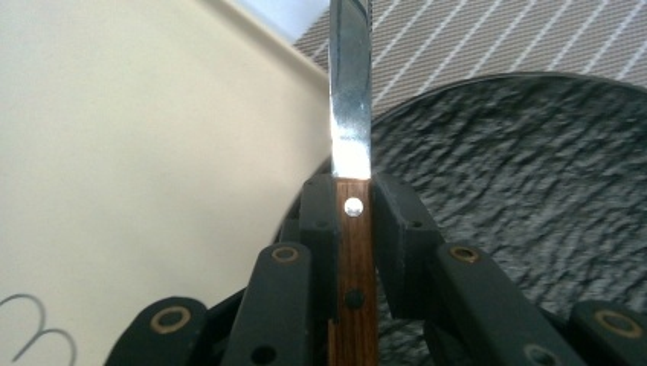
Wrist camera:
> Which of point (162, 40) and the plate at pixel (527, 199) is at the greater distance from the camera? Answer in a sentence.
When point (162, 40) and the plate at pixel (527, 199) are compared by camera distance, the farther is point (162, 40).
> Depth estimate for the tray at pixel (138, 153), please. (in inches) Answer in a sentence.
The z-distance from the camera to the tray at pixel (138, 153) is 6.2 in.
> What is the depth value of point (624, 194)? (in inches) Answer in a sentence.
Seen from the camera, point (624, 194) lies at a depth of 4.9 in.
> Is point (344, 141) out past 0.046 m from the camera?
Yes.
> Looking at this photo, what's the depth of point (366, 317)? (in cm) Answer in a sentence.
The distance from the camera to point (366, 317) is 8.8 cm.
